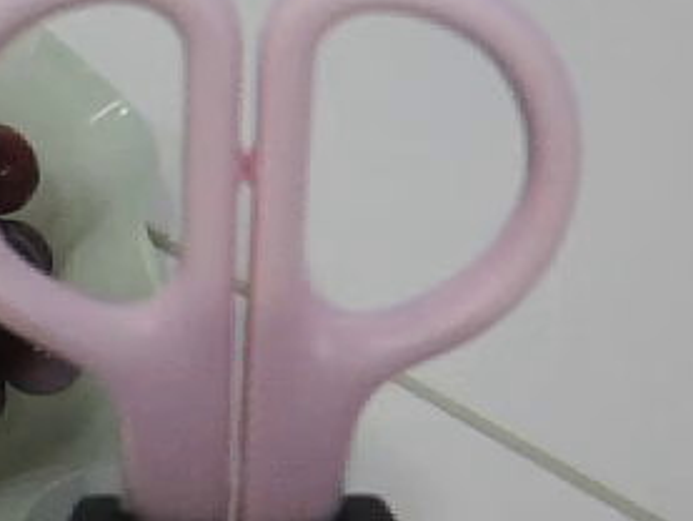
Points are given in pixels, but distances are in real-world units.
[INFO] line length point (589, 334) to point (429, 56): 11.4 cm.
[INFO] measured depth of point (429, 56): 40.2 cm.
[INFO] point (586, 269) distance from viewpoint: 35.3 cm.
